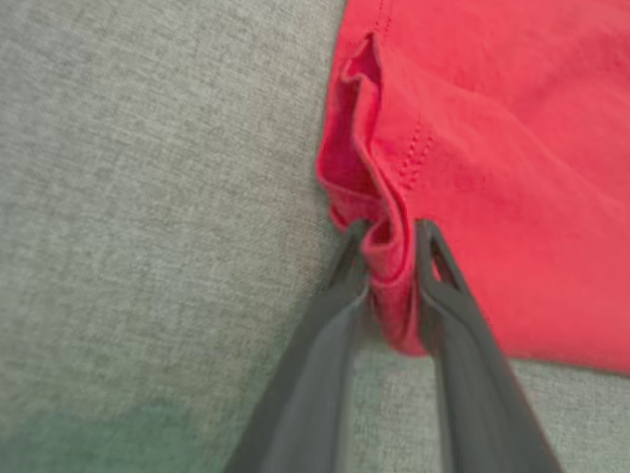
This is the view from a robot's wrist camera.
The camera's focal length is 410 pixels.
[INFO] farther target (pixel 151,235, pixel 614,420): pixel 614,420
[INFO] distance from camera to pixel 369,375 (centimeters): 11.1
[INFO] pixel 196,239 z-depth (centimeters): 10.1
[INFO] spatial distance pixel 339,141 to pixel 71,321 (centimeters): 7.8
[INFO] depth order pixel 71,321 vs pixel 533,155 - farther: pixel 533,155
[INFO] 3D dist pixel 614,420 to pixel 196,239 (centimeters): 16.6
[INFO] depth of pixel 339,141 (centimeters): 11.9
